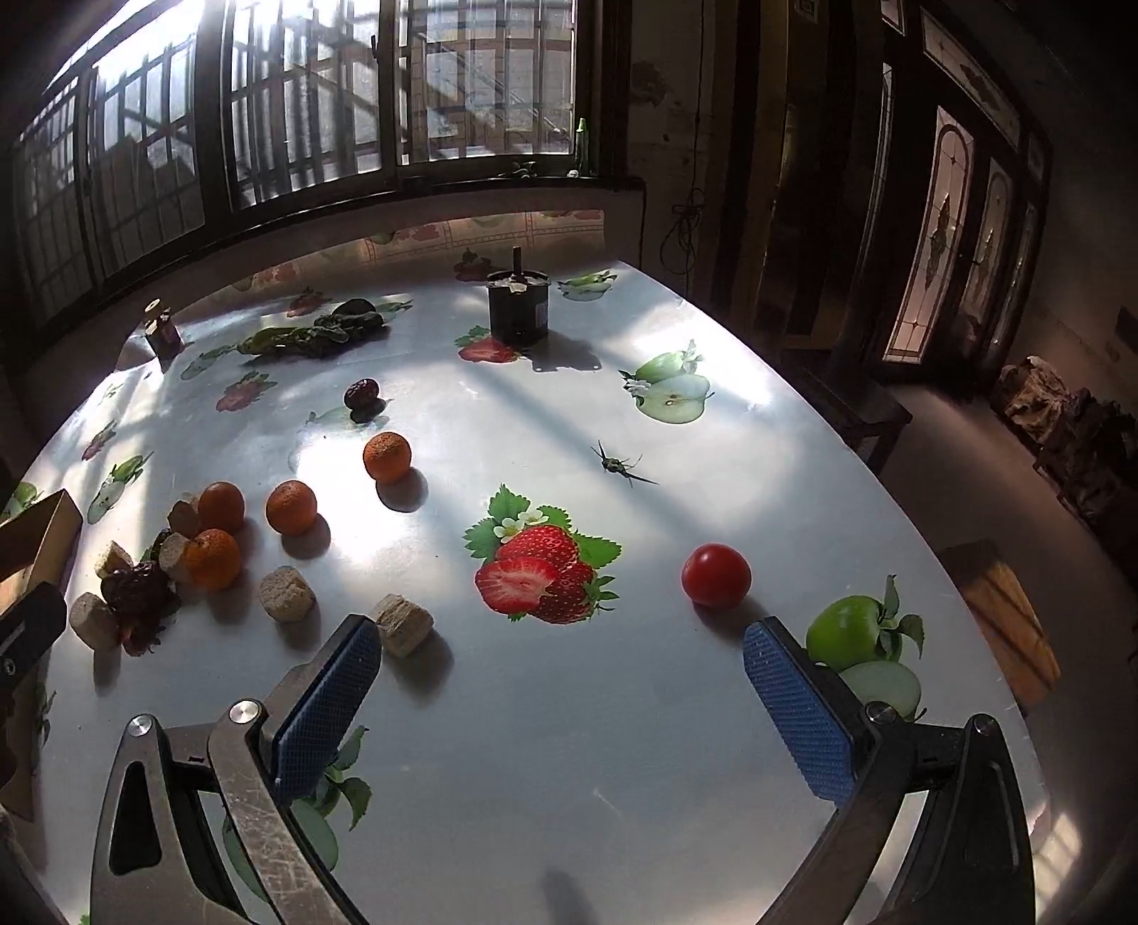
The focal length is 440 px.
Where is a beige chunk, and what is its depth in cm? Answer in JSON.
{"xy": [405, 624], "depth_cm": 16.9}
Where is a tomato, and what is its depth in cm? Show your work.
Pixel: (717, 576)
Edge pixels: (716, 543), (716, 608)
Size in pixels = 608 - 543 = 65 px
Physical size ≈ 2.9 cm
Distance = focal length × physical size / size in pixels = 440 × 2.9 / 65 = 19.6 cm
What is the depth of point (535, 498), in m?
0.250
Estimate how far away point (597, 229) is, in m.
0.580
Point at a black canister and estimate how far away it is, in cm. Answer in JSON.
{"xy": [519, 294], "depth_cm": 36.8}
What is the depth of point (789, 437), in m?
0.248
